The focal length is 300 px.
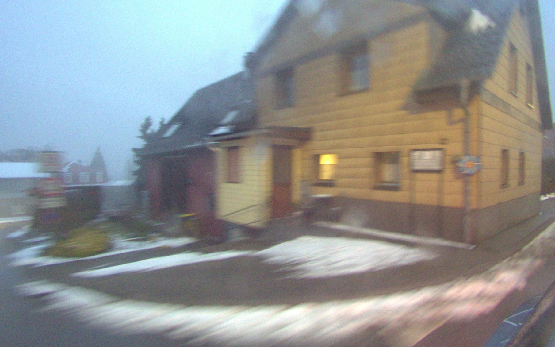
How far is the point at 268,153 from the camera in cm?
870

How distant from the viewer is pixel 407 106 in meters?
7.09

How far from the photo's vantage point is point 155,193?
18460mm

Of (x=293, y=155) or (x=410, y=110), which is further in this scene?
(x=293, y=155)

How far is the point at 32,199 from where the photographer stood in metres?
9.18

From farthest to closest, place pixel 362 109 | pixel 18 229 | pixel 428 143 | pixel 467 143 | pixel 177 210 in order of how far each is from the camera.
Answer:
pixel 177 210 > pixel 18 229 > pixel 362 109 > pixel 428 143 > pixel 467 143

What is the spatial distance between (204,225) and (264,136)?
700 cm

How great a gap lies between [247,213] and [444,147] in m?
5.40

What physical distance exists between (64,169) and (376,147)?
955cm

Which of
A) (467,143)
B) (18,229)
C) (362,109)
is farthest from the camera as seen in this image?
(18,229)

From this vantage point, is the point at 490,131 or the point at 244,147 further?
the point at 244,147

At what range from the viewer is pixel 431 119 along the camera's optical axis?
6.73 meters

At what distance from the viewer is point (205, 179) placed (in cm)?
1389

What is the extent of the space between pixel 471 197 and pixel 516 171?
10.4 ft

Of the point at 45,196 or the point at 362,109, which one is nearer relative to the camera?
the point at 362,109

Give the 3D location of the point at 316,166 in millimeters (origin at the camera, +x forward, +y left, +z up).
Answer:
(9246, -1187, 202)

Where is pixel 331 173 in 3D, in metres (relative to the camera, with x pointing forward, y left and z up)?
(9.20, -1.61, 0.01)

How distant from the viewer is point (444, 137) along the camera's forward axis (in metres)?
6.57

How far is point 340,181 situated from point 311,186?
1.01 m

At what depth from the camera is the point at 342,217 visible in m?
8.46

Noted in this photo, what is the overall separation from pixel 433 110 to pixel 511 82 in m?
3.58

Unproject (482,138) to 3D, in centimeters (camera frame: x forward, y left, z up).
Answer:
(607, -401, 66)

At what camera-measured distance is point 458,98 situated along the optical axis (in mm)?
6359
